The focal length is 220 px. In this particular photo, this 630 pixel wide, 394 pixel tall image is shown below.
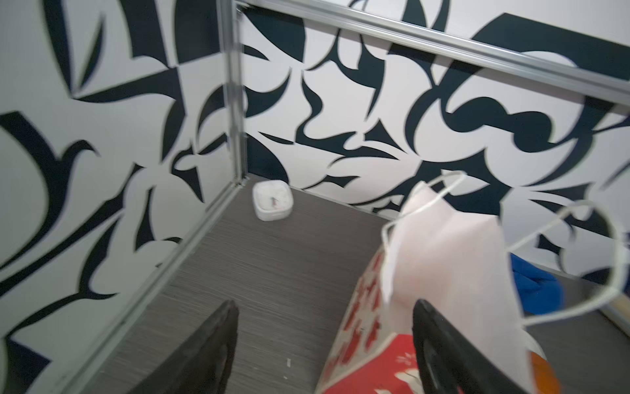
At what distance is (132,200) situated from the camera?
1.186ft

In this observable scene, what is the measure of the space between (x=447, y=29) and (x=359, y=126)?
232 millimetres

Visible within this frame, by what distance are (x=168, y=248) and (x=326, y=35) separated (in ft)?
1.76

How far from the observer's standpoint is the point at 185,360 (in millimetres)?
65

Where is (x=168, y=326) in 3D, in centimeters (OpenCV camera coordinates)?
(-24.7, 20.6, 34.9)

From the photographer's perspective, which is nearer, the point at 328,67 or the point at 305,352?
the point at 305,352

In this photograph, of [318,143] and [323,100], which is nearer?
[323,100]

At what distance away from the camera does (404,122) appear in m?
0.51

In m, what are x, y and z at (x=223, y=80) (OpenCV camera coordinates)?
(-0.229, -0.232, 0.506)

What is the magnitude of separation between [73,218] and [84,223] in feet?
0.06

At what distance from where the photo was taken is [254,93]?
0.54 m

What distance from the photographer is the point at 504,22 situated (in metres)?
0.38

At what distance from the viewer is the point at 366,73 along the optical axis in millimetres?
470

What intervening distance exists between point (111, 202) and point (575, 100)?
833 mm

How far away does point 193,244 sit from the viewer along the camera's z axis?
18.87 inches

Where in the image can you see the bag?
[443, 273]

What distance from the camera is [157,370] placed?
0.197 ft

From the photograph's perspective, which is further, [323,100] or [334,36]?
[323,100]
